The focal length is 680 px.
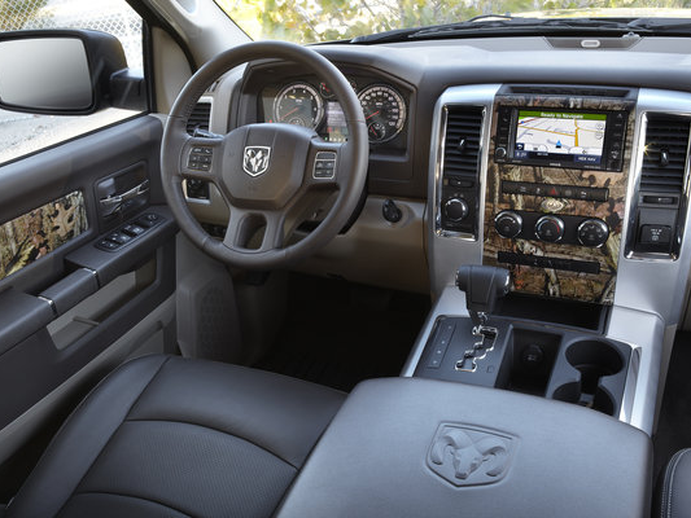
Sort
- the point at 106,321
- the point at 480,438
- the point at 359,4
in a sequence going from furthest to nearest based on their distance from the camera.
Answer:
the point at 359,4, the point at 106,321, the point at 480,438

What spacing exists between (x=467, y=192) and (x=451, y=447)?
0.86 m

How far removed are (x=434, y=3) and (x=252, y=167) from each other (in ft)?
3.02

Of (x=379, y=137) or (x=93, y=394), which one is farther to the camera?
(x=379, y=137)

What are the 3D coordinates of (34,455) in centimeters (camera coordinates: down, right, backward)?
(48, -76, -166)

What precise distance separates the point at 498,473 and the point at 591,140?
0.91m

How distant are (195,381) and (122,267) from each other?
0.51 m

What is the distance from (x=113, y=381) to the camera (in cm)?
153

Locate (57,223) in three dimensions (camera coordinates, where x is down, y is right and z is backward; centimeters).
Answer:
(-9, -73, -174)

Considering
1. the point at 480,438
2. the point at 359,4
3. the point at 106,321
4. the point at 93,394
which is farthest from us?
the point at 359,4

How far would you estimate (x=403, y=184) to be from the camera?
199cm

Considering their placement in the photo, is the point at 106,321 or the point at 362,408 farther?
the point at 106,321

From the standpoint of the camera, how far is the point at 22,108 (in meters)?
1.96

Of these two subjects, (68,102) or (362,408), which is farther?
(68,102)

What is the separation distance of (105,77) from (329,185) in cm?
96

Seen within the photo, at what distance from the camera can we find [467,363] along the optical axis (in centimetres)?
158

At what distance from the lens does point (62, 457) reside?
1337 millimetres

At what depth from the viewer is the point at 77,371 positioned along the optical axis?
5.71 ft

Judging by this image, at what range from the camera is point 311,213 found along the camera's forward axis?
1707mm

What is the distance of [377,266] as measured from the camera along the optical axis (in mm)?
2245

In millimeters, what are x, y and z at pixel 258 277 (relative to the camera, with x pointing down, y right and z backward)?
(68, -314, -2453)

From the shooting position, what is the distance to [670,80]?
1.60 m

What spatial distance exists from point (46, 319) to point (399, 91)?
3.59 ft
